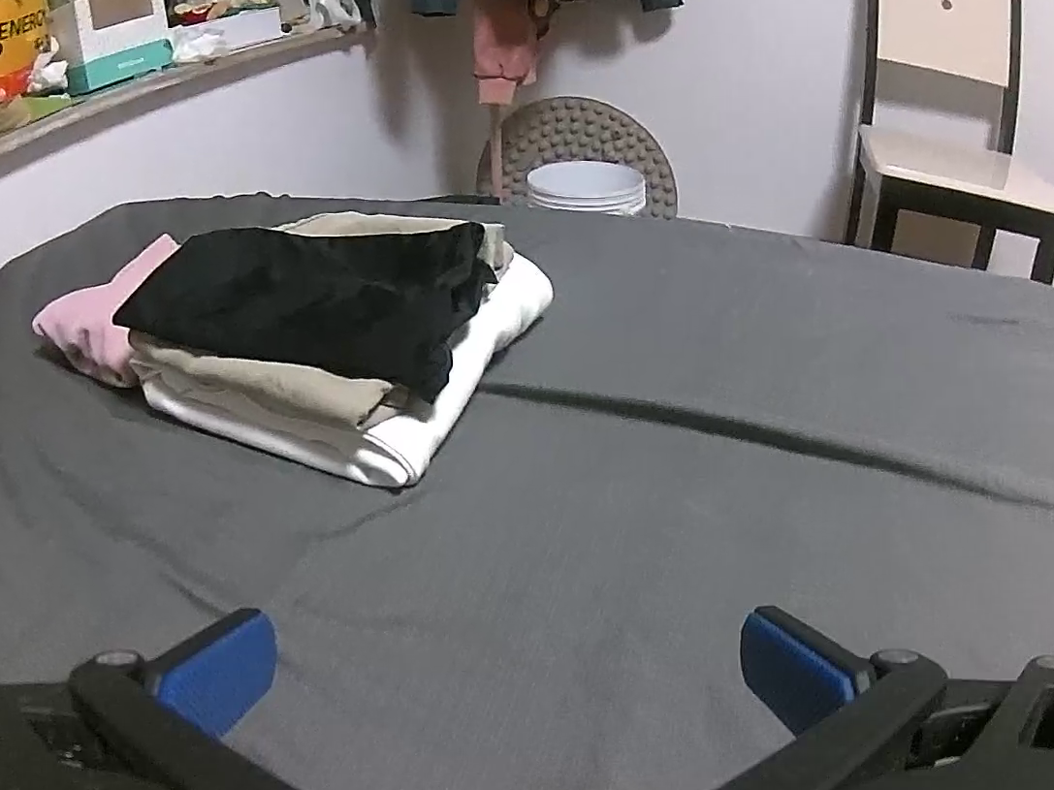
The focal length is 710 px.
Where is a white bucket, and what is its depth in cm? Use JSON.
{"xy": [585, 189], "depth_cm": 134.2}
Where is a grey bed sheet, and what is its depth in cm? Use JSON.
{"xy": [691, 451], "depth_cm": 35.5}
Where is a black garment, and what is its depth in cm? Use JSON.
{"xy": [313, 300], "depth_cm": 37.4}
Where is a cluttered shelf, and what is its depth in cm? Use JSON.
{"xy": [42, 63], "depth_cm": 75.3}
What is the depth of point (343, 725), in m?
0.244
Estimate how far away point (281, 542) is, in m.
0.320
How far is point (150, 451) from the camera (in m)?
0.379
